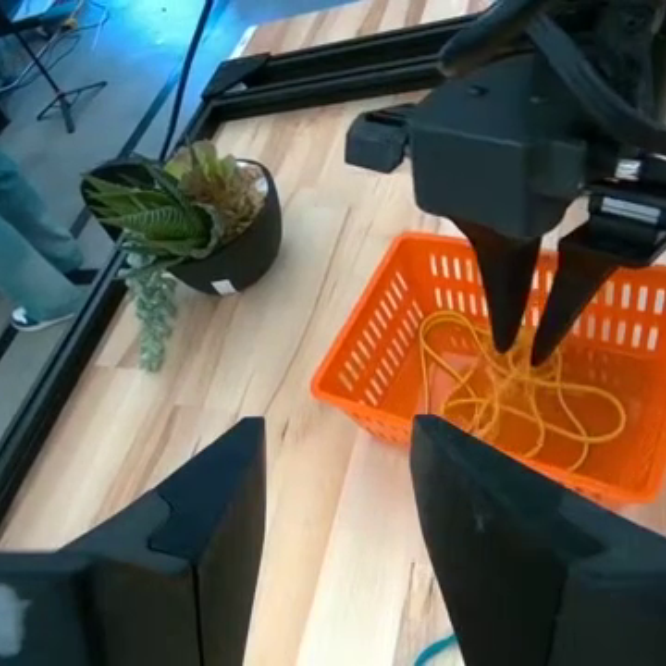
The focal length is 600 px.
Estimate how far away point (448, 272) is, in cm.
33.7
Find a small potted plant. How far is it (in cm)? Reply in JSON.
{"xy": [187, 209], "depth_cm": 37.9}
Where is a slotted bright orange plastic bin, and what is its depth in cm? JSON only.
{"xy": [631, 343], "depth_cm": 29.8}
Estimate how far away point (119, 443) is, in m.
0.399
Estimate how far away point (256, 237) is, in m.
0.408
